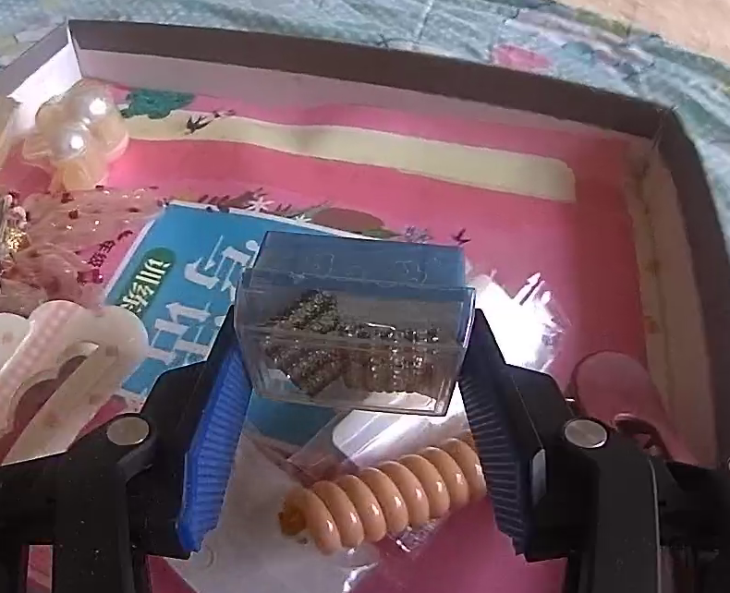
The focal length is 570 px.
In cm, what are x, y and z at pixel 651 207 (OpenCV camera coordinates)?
(11.9, -3.2, 21.2)

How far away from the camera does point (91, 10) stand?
0.318 metres

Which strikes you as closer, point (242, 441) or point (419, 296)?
point (419, 296)

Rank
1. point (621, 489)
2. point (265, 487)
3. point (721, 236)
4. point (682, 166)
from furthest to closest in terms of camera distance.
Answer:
point (682, 166) > point (721, 236) > point (265, 487) > point (621, 489)

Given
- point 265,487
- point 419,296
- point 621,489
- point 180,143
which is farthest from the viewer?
point 180,143

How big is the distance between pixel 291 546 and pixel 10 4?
42.1 centimetres

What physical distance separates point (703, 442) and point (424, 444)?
0.273 ft

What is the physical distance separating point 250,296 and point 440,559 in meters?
0.090

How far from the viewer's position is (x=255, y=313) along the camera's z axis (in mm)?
102

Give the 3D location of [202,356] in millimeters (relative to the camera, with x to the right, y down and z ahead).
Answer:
(-50, 20, 172)

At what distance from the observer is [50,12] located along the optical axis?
0.319 meters

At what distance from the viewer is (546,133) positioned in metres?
0.228

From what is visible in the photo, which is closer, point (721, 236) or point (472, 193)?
point (721, 236)

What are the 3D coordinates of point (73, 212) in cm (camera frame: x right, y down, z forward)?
(-10.2, -2.6, 17.8)

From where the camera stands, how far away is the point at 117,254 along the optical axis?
196 mm

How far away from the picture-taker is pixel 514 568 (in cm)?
13.7

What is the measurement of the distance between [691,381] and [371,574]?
0.111 m

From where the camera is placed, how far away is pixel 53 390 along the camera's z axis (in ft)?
0.451

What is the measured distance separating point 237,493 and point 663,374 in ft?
0.452

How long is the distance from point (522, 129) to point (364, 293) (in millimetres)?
164

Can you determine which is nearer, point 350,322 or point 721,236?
point 350,322

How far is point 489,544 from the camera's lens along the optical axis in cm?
14.1

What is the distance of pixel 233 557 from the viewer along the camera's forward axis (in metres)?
0.128
